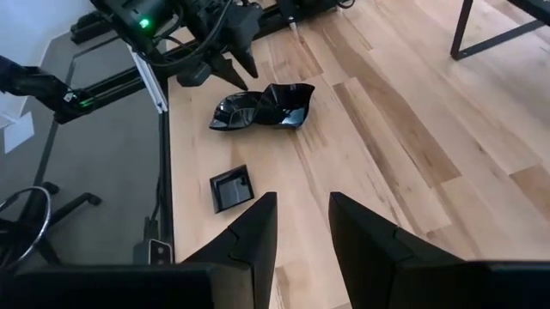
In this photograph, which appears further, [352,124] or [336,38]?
[336,38]

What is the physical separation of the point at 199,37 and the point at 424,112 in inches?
13.73

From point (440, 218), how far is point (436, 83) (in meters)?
0.220

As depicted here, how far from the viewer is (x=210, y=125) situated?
48.8cm

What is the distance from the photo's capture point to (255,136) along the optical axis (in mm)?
477

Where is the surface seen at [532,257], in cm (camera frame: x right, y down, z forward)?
(26.2, 10.7, 28.8)

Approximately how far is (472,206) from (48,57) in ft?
14.034

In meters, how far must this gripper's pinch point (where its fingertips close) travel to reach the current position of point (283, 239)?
0.279

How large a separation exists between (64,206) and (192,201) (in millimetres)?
1810

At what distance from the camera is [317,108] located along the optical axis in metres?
0.473

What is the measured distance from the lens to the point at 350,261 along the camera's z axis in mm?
82

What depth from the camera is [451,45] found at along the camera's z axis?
17.27 inches

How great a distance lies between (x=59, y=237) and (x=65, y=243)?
79mm

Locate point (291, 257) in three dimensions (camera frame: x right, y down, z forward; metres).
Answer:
(0.014, 0.131, 0.356)

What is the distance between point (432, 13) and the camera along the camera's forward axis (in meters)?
0.516

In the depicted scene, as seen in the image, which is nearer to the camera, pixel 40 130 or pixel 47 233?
pixel 47 233

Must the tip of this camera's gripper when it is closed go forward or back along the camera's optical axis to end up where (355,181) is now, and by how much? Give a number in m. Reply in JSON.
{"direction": "forward", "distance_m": 0.276}

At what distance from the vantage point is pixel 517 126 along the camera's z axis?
0.362m

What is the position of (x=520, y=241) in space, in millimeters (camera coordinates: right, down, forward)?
(259, 94, 297)

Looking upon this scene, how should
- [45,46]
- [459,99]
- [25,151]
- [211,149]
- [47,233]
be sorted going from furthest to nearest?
[45,46]
[25,151]
[47,233]
[211,149]
[459,99]

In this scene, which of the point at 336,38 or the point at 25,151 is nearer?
the point at 336,38

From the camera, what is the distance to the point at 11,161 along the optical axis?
7.435ft

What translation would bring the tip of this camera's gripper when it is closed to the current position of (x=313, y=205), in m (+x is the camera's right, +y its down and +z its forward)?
(0.035, 0.052, 0.275)

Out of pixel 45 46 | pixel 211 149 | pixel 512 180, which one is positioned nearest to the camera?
pixel 512 180

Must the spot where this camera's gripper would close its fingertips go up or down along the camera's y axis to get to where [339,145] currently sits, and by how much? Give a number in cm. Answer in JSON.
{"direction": "up", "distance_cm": 3.2}

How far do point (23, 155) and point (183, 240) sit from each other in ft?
8.875

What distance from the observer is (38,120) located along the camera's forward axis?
250.3 centimetres
